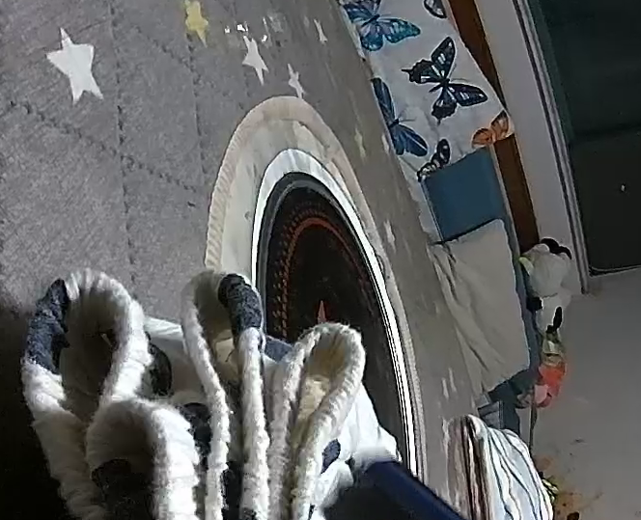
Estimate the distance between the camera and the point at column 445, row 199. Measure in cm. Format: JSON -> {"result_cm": 225}
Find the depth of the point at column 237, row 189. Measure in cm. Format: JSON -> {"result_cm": 29}
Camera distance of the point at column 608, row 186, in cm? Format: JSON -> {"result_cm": 308}
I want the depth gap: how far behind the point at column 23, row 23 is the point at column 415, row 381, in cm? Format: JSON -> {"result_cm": 36}
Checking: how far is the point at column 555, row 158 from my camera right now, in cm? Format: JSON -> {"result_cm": 286}
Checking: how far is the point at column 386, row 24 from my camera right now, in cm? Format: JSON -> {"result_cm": 188}
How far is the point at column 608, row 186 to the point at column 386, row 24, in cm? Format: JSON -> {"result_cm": 166}
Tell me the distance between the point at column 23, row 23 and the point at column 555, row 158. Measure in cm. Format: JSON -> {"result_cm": 290}
